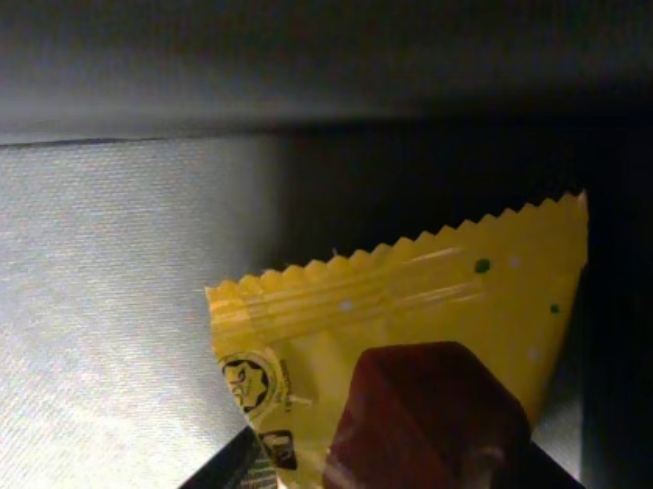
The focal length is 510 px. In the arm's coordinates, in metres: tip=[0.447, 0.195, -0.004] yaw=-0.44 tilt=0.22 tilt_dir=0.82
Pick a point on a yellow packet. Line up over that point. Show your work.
Yellow packet: at (409, 321)
Where the gripper would land: (371, 458)
Error right in the image ≈ 0.005 m
Error up in the image ≈ 0.032 m
Image right, in the arm's axes = (cos(yaw), sin(yaw)) = (cos(-0.44), sin(-0.44)) = (0.905, -0.426)
Image up, in the arm's axes = (-sin(yaw), cos(yaw)) = (0.426, 0.905)
Move = error right * image right + error up * image up = 0.005 * (0.905, -0.426) + 0.032 * (0.426, 0.905) = (0.018, 0.027) m
New position = tip + move = (0.447, 0.195) + (0.018, 0.027) = (0.465, 0.222) m
Distance to move = sqrt(0.018^2 + 0.027^2) = 0.032 m
Lined up before moving (within 0.02 m)? 0.032 >= 0.02, so no
